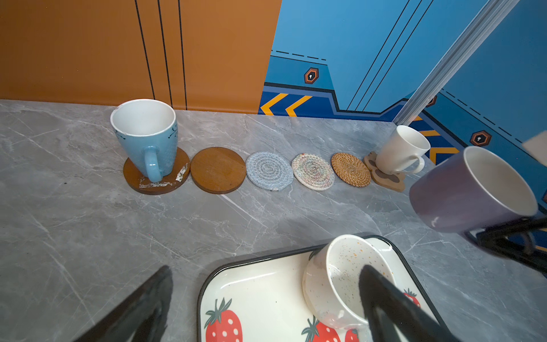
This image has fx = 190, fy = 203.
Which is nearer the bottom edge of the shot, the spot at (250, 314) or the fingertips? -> The spot at (250, 314) is nearer the bottom of the shot than the fingertips.
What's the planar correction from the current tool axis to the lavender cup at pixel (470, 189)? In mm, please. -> Move the gripper 233 mm to the right and 30 mm down.
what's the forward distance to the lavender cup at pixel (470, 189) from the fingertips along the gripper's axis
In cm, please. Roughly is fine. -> 12 cm from the fingertips.
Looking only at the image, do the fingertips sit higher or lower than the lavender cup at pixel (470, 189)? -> The fingertips are lower in the image.
